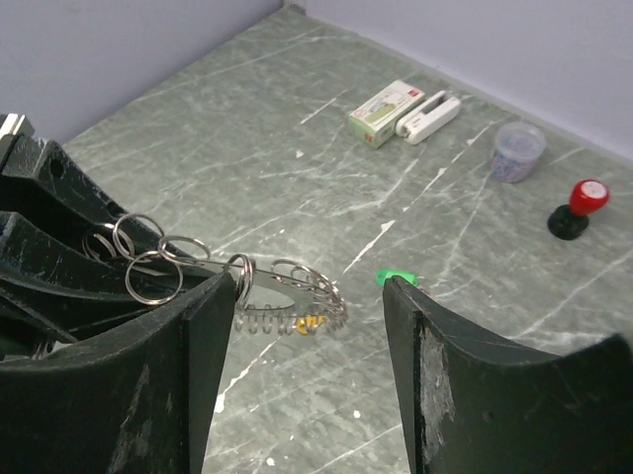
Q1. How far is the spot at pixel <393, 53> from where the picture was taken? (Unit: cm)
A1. About 69.3 cm

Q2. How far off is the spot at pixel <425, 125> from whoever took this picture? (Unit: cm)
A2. About 55.6 cm

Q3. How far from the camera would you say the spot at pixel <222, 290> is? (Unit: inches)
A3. About 5.3 in

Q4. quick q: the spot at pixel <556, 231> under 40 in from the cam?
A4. Yes

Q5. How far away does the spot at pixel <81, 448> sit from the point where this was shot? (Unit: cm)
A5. About 6.0 cm

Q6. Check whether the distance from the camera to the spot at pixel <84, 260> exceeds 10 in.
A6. No

